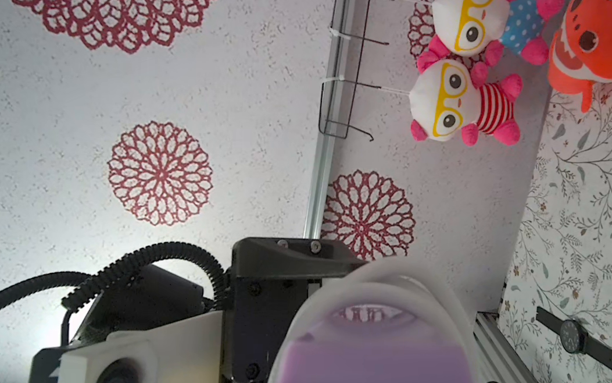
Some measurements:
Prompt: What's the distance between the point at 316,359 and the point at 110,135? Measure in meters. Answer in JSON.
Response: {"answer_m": 0.735}

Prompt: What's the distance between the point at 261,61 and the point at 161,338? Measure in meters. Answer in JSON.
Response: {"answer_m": 0.551}

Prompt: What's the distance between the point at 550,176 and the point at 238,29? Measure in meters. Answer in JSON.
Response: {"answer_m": 0.559}

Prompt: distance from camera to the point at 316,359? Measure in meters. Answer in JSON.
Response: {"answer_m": 0.072}

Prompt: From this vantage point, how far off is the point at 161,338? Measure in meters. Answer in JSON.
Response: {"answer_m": 0.198}

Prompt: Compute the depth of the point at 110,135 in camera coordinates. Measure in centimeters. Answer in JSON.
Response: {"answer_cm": 72.3}

